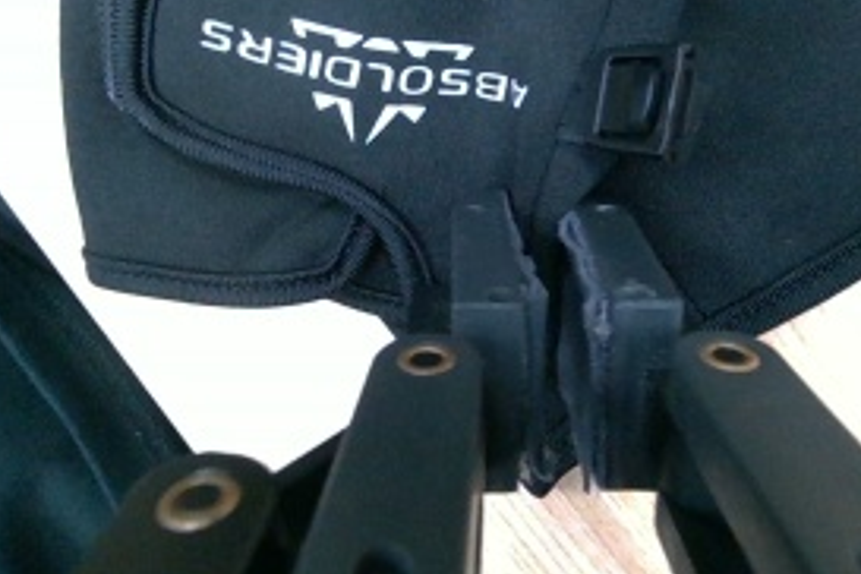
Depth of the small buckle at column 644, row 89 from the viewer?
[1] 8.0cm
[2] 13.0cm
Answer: 1
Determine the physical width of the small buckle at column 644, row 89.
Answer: 1.1cm
